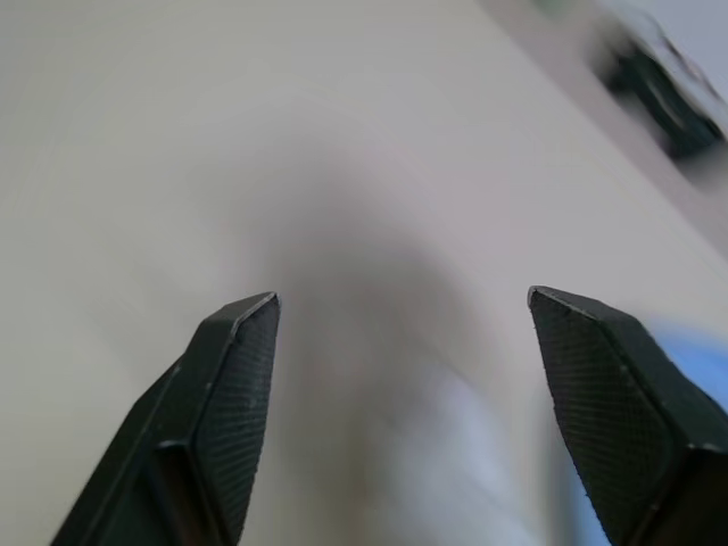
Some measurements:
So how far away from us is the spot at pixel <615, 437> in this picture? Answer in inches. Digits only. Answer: 2.6
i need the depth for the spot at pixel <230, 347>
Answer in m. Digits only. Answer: 0.070
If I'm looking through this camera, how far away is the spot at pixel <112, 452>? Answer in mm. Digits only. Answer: 58
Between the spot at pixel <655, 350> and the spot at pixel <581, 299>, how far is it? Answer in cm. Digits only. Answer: 2.1
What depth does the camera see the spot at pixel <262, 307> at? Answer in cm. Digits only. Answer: 8.7
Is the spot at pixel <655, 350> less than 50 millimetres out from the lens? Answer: No.
